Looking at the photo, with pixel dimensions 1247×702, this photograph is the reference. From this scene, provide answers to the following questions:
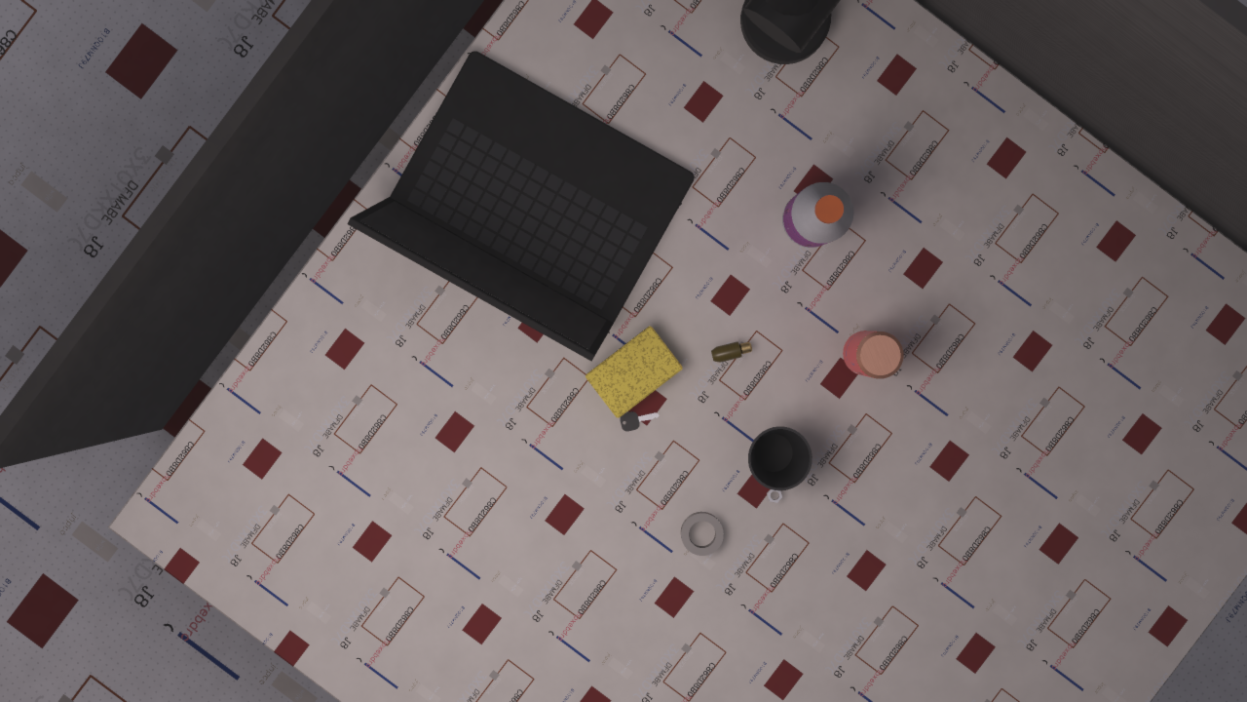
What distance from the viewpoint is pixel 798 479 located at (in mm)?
2101

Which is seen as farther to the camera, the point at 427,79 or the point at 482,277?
the point at 427,79

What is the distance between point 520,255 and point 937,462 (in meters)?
0.55

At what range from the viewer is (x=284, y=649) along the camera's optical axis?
219.2cm

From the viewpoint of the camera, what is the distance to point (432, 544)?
2.19 meters

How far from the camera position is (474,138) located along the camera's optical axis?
216.8 cm

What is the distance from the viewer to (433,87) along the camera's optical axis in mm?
2894

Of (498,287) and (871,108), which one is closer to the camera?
(498,287)

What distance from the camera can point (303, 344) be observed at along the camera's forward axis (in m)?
2.19

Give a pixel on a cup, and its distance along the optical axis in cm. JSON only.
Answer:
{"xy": [779, 458], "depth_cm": 218.4}

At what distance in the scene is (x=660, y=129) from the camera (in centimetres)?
218.1

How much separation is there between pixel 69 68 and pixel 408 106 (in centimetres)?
53.7

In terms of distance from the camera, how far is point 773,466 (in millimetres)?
2184

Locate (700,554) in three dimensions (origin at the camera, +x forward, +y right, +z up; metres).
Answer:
(2.171, 0.091, -0.240)

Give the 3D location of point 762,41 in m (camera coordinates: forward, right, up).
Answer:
(2.144, 0.162, 0.361)

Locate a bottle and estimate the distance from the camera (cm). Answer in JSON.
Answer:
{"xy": [817, 214], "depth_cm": 197.8}

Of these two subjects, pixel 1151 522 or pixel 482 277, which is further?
pixel 1151 522

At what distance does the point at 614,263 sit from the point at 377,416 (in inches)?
13.20

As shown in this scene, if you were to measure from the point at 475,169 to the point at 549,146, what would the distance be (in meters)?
0.09
